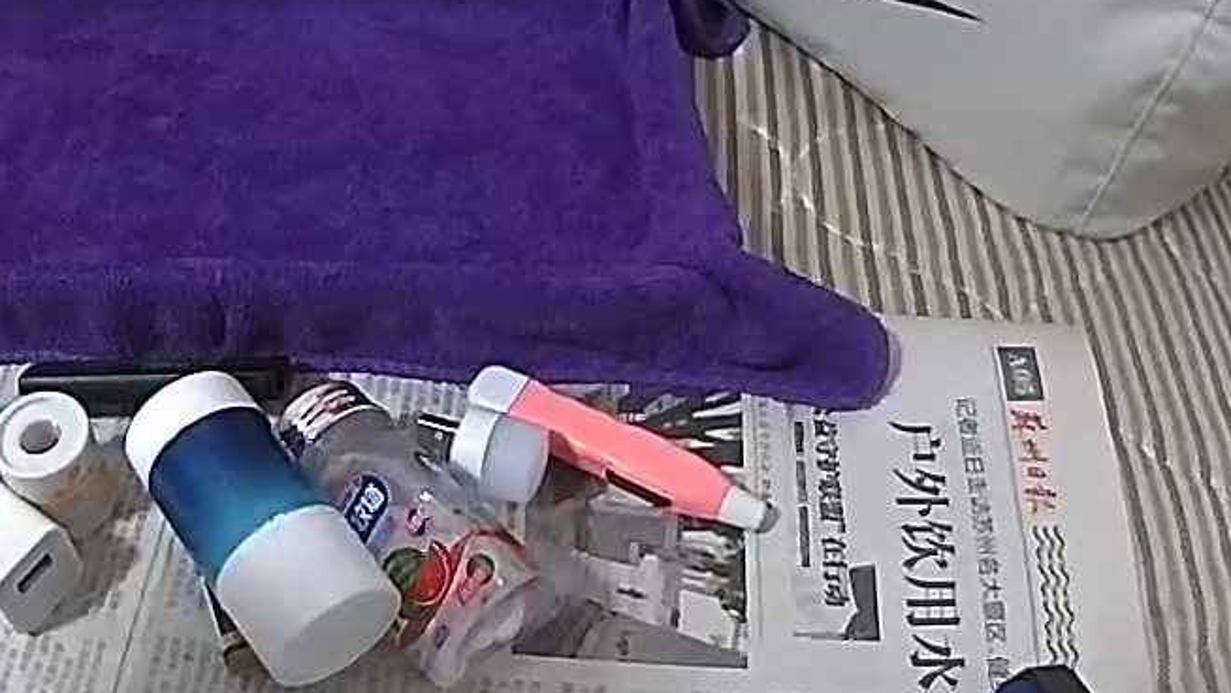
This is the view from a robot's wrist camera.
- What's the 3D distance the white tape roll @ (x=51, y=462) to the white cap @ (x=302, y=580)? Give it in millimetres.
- About 85 millimetres
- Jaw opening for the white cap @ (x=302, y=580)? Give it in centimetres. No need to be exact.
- About 3 centimetres
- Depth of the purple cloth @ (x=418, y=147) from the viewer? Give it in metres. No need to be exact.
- About 0.41 metres
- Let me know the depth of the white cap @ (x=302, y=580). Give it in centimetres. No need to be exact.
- About 25 centimetres
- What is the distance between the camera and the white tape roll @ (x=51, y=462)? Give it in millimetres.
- About 288 millimetres
